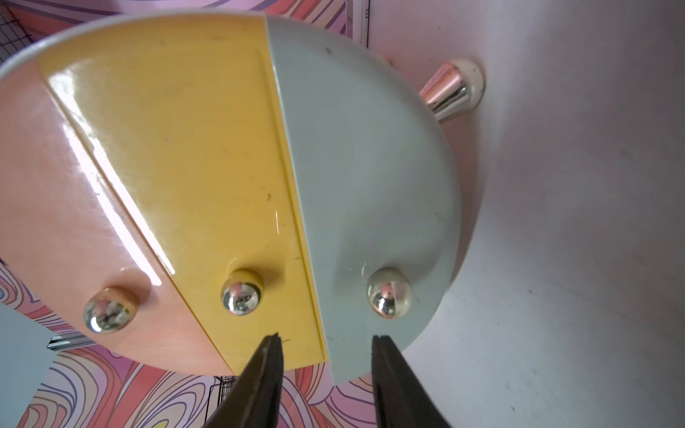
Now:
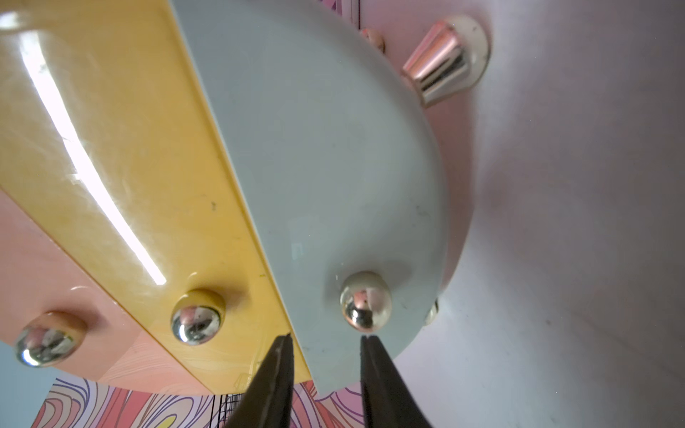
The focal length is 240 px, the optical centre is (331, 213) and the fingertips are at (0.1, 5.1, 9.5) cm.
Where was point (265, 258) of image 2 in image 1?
[304, 244]
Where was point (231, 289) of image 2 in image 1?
[269, 270]
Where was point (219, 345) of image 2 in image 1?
[253, 319]
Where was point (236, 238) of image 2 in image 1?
[281, 225]
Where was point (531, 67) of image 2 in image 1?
[517, 98]
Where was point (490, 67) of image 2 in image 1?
[486, 96]
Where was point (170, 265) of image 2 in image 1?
[222, 247]
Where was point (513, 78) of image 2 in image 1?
[504, 104]
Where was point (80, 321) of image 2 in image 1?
[134, 296]
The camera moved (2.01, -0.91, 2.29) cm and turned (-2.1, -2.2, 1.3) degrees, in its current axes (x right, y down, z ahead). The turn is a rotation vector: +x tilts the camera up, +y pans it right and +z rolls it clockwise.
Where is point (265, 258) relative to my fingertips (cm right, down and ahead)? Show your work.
In image 1: (304, 244)
Lens distortion: small
Without the rotation = (304, 244) rotated by (2.1, 2.2, -1.3) degrees = (314, 235)
Disparity in x = 314 − 265 = 49 px
Pixels from centre = 314 − 331 = -17 px
Depth = (focal length × move right − pixels from centre × move ahead) ÷ disparity = (240 × 2.01 − (-17) × 2.29) ÷ 49 = (482.4 − (-38.93)) ÷ 49 = 521.33 ÷ 49 = 10.6 cm
Right of the camera ≈ -2.9 cm
Down from the camera ≈ 1.8 cm
Offset = (right, down, depth) − fingertips = (-2.9, 1.8, 10.6) − (0.1, 5.1, 9.5) = (-3.0, -3.3, 1.1) cm
Between the fingers? no
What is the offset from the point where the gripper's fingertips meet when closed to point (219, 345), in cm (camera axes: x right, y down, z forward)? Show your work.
In image 1: (253, 319)
Lens distortion: small
Without the rotation = (253, 319) rotated by (2.1, 2.2, -1.3) degrees = (266, 309)
Disparity in x = 266 − 219 = 47 px
Pixels from centre = 266 − 331 = -65 px
Depth = (focal length × move right − pixels from centre × move ahead) ÷ disparity = (240 × 2.01 − (-65) × 2.29) ÷ 47 = (482.4 − (-148.85)) ÷ 47 = 631.25 ÷ 47 = 13.4 cm
Right of the camera ≈ -6.2 cm
Down from the camera ≈ 6.9 cm
Offset = (right, down, depth) − fingertips = (-6.2, 6.9, 13.4) − (0.1, 5.1, 9.5) = (-6.3, 1.8, 3.9) cm
Between the fingers? no
